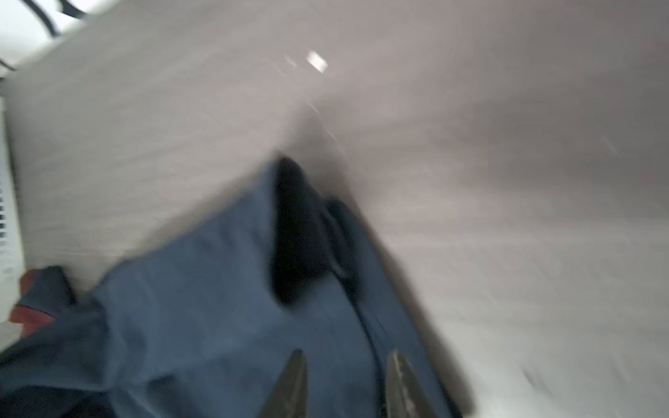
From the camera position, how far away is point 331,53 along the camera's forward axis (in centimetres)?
17.7

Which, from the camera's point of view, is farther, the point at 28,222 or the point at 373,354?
the point at 28,222

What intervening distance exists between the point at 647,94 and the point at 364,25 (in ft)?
0.415

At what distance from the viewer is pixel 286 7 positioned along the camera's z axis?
0.195 meters

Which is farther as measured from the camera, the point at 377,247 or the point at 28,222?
the point at 28,222

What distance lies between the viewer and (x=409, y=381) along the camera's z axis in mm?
81

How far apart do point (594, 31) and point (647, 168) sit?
0.051 metres

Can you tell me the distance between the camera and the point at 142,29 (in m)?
0.293

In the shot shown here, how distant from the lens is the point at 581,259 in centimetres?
11.9

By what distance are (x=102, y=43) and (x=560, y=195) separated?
424 millimetres

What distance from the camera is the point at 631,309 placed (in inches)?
4.40

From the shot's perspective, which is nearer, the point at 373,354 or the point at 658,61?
the point at 658,61

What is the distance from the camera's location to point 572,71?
0.114 m

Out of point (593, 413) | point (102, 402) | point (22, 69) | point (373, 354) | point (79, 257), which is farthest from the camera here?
point (22, 69)

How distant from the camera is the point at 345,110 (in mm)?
175

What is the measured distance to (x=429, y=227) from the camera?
0.152 metres

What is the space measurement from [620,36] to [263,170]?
191mm

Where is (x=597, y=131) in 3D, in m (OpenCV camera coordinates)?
(0.101, -0.027, 0.112)

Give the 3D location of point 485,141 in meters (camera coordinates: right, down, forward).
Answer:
(0.067, -0.028, 0.134)

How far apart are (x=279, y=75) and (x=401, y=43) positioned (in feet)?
0.276

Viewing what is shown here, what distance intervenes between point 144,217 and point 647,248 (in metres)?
0.349

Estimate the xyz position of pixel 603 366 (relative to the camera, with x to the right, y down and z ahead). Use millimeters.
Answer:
(103, 56, 119)

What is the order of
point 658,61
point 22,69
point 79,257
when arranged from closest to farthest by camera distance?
1. point 658,61
2. point 79,257
3. point 22,69
